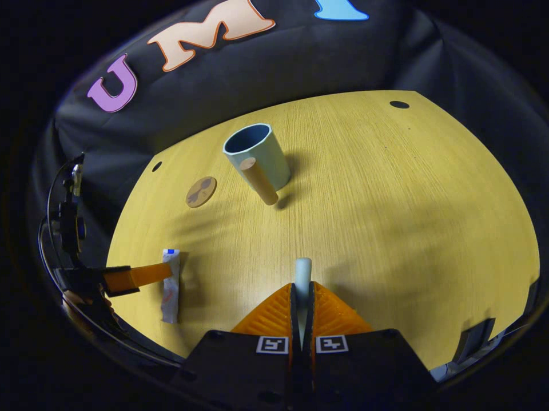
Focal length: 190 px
- more remote of the spot at (330, 288) and the spot at (150, 244): the spot at (150, 244)
- the spot at (314, 92) distance to camera: 47.8 cm
- the spot at (213, 83) range from camera: 44.1 cm
- closer to camera (the spot at (339, 117) vs the spot at (388, 237)): the spot at (388, 237)
